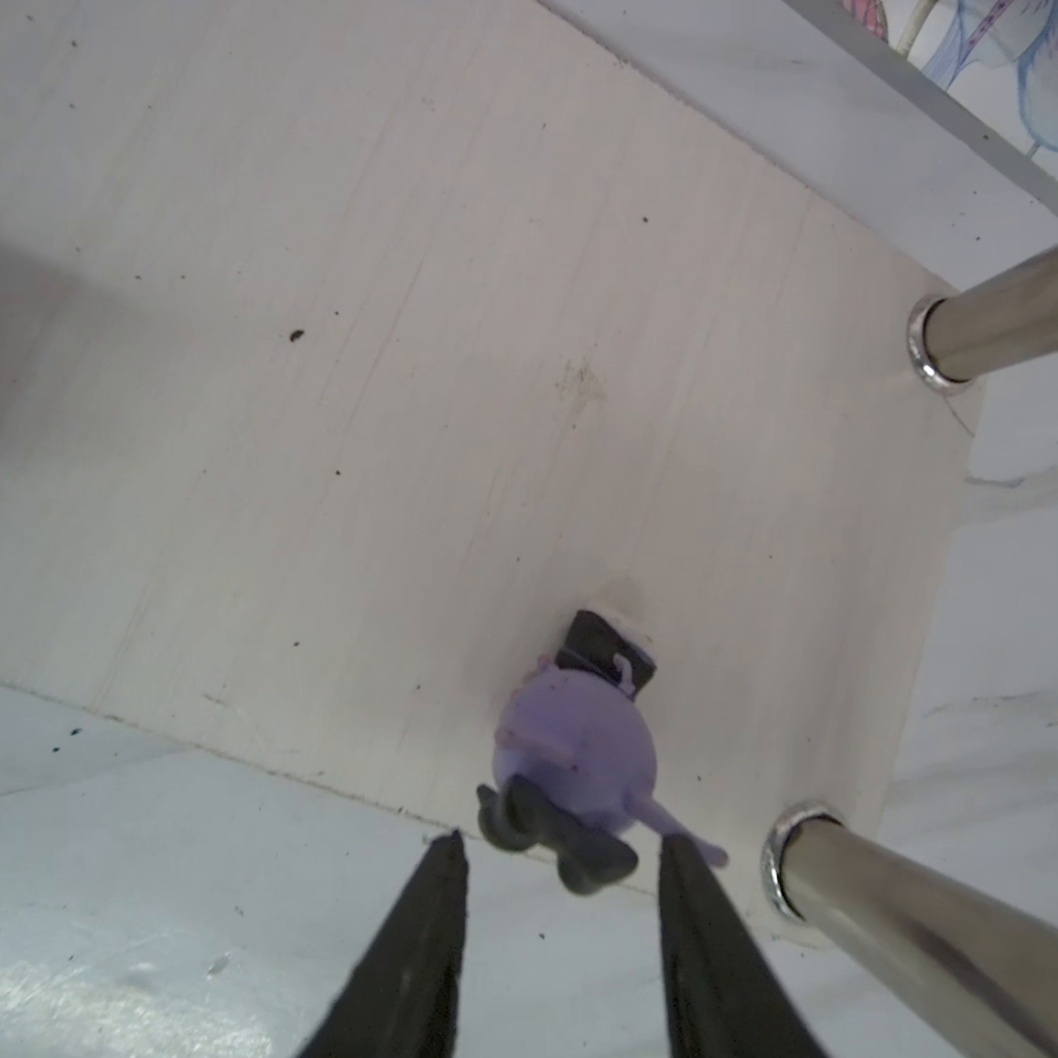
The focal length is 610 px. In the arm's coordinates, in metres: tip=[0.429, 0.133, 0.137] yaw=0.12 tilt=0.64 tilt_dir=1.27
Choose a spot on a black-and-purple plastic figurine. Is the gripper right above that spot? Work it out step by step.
Black-and-purple plastic figurine: at (577, 768)
Spot straight below the gripper: (514, 816)
Offset right in the picture ≈ 0.012 m
Offset up in the picture ≈ 0.008 m
Picture right, in the arm's axes = (cos(yaw), sin(yaw)) = (cos(0.12), sin(0.12)) = (0.993, 0.120)
Picture up, in the arm's axes = (-sin(yaw), cos(yaw)) = (-0.120, 0.993)
Move = offset right × picture right + offset up × picture up = 0.012 × (0.993, 0.120) + 0.008 × (-0.120, 0.993) = (0.011, 0.009) m
Goal = tip + move = (0.429, 0.133) + (0.011, 0.009) = (0.440, 0.142) m
Length of the move = √(0.011² + 0.009²) = 0.014 m
Lined up (within 0.02 m)? 0.014 < 0.02, so yes
